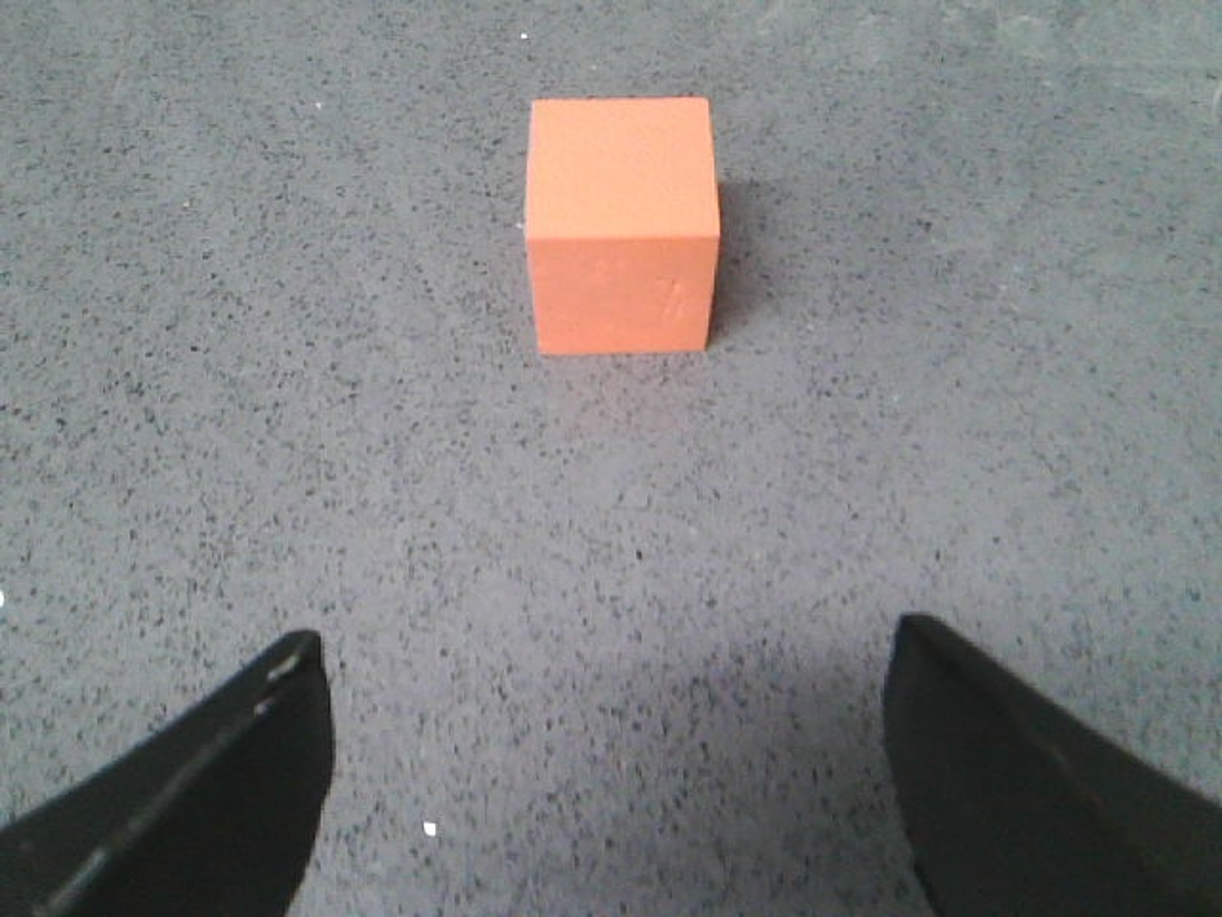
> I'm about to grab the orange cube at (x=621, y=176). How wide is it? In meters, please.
0.059 meters
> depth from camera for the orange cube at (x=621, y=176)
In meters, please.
0.297 meters
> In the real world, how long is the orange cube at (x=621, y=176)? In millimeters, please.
84 millimeters
